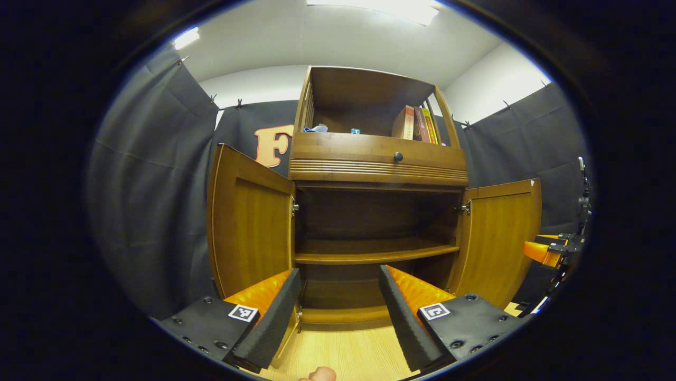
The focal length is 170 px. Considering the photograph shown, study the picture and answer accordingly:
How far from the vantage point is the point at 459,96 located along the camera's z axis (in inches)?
48.45

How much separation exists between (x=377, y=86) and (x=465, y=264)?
931mm

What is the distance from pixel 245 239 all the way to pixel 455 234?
2.046ft

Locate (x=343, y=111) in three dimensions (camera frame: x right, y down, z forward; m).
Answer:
(0.033, -0.538, 0.878)

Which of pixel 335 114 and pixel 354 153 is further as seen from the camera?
pixel 335 114

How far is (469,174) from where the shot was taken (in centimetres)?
99.3

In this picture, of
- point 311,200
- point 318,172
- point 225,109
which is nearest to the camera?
point 318,172

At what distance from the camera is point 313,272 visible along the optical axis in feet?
2.608

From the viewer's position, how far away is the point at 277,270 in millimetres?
303

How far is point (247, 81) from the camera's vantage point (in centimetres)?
110.5

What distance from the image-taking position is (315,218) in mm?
774

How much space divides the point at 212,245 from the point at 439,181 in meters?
0.542

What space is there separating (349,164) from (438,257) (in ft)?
1.887

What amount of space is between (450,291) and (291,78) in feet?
6.395

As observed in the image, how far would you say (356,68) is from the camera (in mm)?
559

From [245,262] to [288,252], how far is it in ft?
0.679

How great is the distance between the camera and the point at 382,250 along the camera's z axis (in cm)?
52.9

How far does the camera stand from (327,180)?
0.425m

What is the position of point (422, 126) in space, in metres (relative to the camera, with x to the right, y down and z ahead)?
(0.373, -0.330, 0.623)

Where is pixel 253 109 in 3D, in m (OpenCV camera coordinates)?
(-0.647, -0.732, 1.036)

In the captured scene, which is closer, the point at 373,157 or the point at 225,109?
the point at 373,157

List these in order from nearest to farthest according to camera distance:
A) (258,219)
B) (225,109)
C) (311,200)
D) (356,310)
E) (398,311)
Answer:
(398,311), (258,219), (356,310), (311,200), (225,109)

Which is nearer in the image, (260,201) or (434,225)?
(260,201)
